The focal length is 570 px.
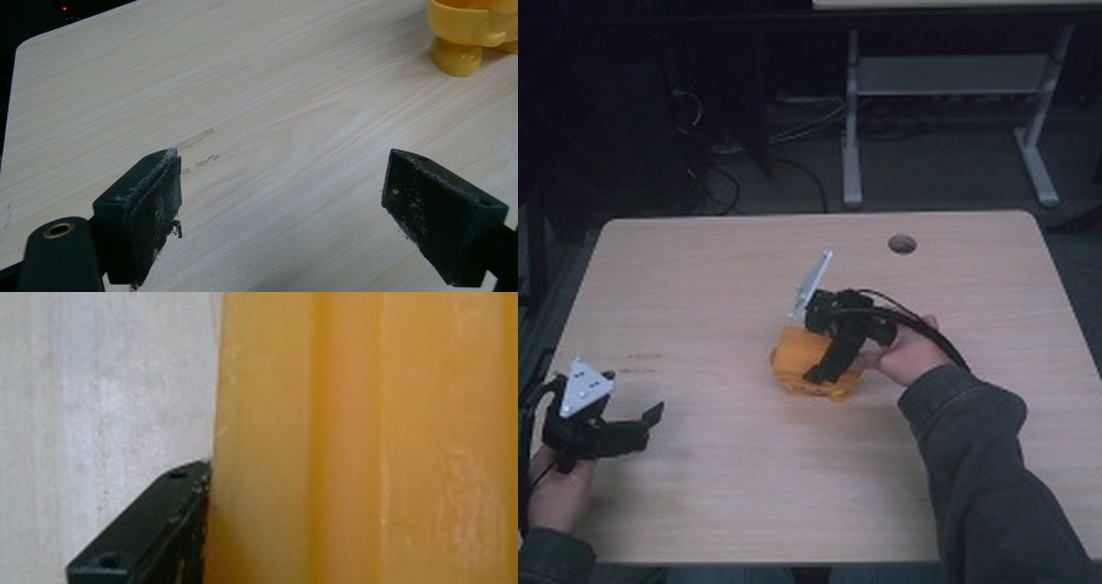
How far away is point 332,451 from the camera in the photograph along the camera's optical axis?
81mm

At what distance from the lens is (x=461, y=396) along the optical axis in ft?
0.255

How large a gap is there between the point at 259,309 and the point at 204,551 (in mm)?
36

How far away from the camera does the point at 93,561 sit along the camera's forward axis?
0.069m

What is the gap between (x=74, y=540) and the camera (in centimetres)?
18.1

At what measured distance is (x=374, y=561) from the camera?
0.075m

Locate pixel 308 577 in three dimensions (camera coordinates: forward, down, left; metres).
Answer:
(0.079, 0.019, -0.007)

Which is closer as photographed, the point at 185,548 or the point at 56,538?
the point at 185,548

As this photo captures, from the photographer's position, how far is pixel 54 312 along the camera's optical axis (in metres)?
0.195

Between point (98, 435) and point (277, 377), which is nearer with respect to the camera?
point (277, 377)

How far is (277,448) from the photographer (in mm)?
83

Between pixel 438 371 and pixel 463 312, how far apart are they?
1.0 centimetres

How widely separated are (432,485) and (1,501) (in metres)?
0.149

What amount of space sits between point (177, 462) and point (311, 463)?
103mm

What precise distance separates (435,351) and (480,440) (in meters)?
0.014

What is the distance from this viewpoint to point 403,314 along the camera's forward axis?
8.2 cm

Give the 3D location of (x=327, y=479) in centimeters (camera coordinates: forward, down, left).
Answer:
(8.1, 0.6, -1.0)

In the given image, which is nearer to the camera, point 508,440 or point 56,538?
point 508,440

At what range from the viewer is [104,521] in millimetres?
181

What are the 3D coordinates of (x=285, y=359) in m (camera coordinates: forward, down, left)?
(0.085, -0.012, -0.004)
